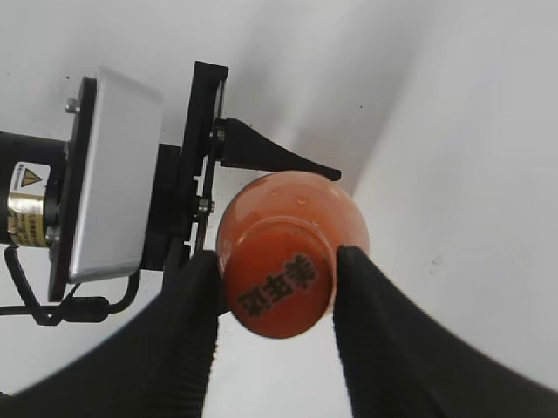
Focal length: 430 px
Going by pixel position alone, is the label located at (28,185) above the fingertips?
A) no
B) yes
B
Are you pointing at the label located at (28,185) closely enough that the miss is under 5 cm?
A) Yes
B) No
B
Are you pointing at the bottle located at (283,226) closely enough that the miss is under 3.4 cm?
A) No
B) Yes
B
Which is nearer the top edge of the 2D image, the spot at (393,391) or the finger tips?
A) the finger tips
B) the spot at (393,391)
A
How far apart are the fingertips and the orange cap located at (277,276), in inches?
0.3 in.
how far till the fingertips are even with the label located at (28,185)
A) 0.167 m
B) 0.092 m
B
